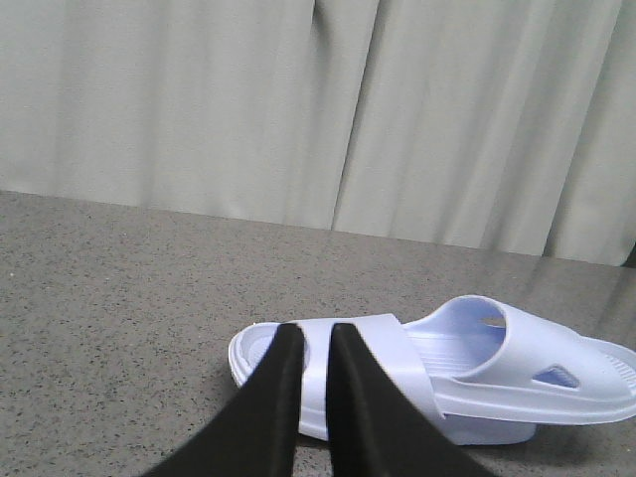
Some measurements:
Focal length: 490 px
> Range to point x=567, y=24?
It's 0.712 m away.
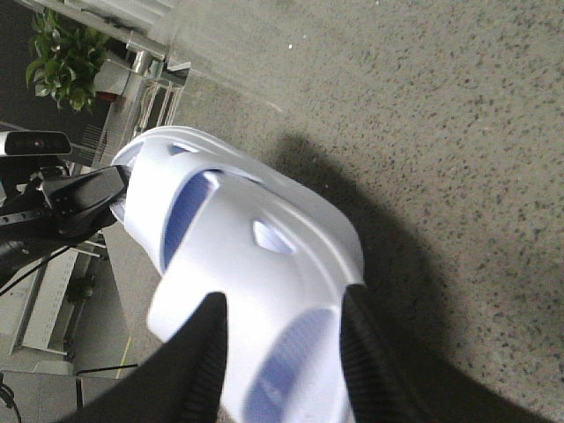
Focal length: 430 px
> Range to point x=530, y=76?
It's 0.209 m away.
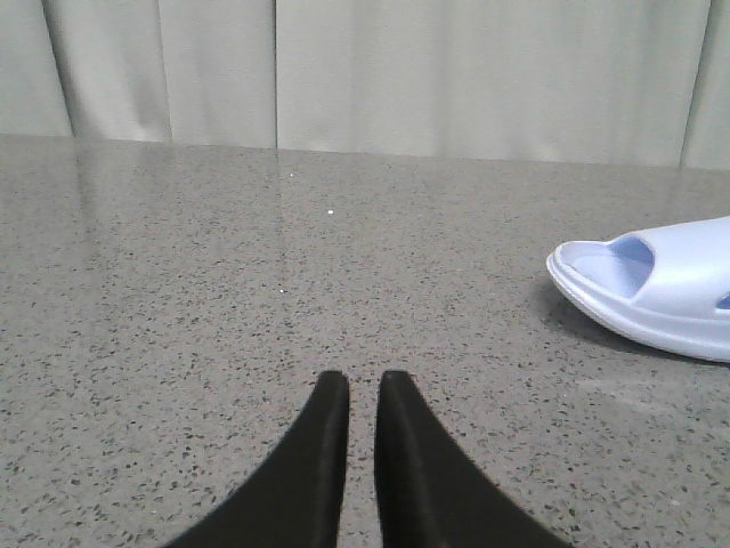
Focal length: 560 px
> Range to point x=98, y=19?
It's 0.612 m away.
